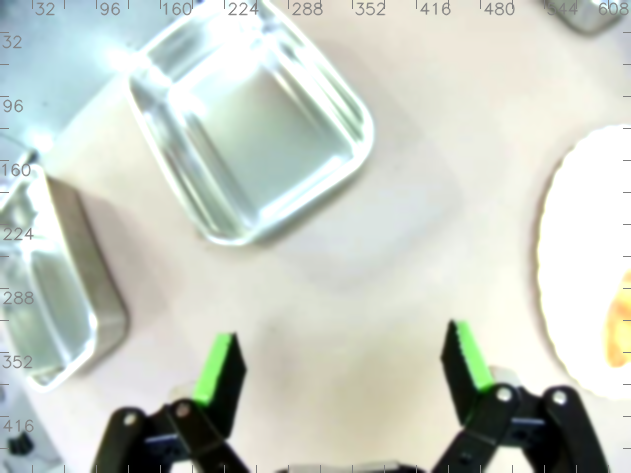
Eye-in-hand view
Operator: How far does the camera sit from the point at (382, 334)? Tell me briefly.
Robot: It's 245mm away.
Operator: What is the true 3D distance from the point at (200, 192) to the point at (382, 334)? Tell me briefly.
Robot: Roughly 164mm in a straight line.
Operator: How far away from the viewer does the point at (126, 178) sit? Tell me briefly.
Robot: The depth is 288mm.
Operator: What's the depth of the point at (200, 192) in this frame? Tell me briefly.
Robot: 245mm.
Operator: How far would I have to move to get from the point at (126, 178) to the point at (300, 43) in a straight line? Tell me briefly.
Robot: It comes to 190mm.
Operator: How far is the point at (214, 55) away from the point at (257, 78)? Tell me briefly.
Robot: The distance is about 46mm.
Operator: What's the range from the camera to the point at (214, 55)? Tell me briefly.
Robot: Looks like 268mm.
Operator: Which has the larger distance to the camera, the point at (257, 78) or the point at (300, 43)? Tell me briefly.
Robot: The point at (257, 78) is the farther one.
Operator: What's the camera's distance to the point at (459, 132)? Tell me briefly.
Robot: I'd say 246mm.
